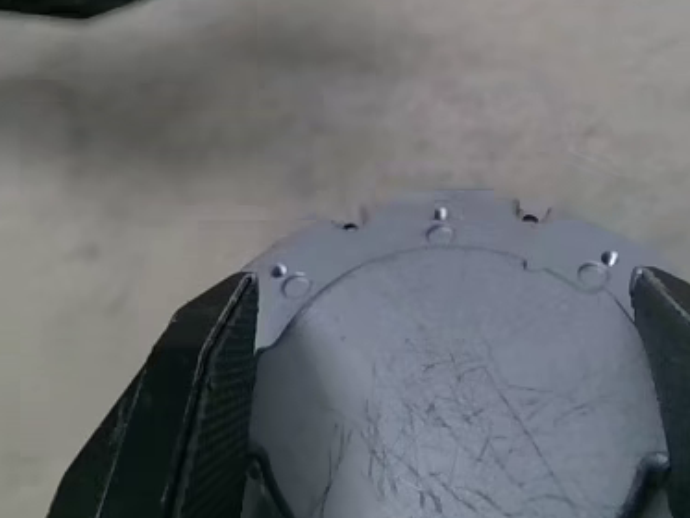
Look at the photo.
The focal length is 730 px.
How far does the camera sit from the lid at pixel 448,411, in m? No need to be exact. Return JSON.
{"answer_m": 0.10}
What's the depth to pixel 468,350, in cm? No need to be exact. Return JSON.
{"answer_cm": 10}
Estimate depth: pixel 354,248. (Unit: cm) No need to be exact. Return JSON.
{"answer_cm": 12}
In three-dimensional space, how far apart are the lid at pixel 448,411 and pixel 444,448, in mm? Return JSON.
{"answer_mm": 5}
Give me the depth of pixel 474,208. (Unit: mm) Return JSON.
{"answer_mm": 120}
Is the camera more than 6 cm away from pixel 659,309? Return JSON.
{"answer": true}
